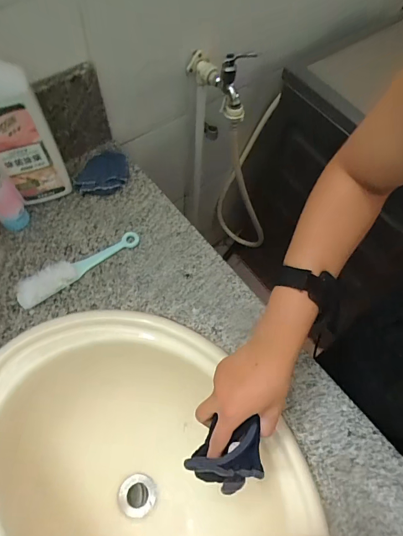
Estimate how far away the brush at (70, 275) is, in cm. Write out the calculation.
Edge pixels: (17, 301), (136, 233)
Actual size parallel to the image plane ≈ 22.0 cm
Apparent size = √((136 − 17)² + (301 − 233)²) = 137 px
Focal length ≈ 360 px
Distance from the camera = focal length × actual size ÷ apparent size = 360 × 22.0 ÷ 137 = 57.8 cm
